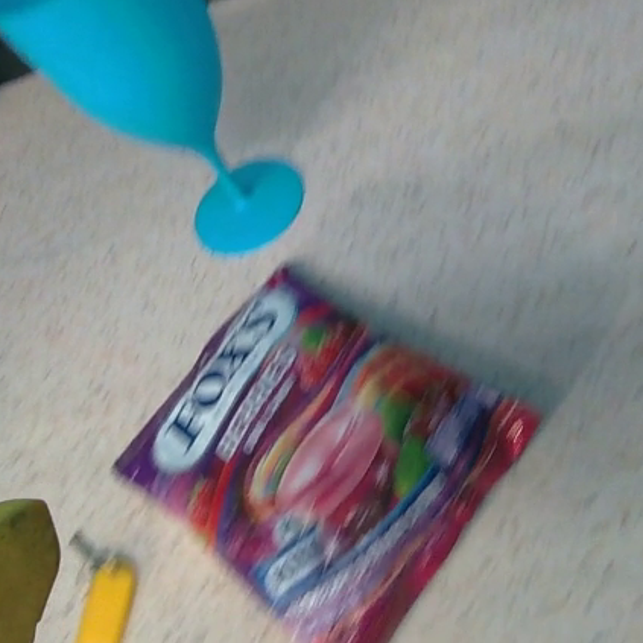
> With a barrier placed midway between the blue goblet at x=142, y=44 and the packet at x=332, y=462, which side of it in the image, right or left, would the arm reach to grab the blue goblet at x=142, y=44?
left
> If the blue goblet at x=142, y=44 and the packet at x=332, y=462 traded places, would the blue goblet at x=142, y=44 then be on the left or right of the packet at x=332, y=462 in the photo?
right
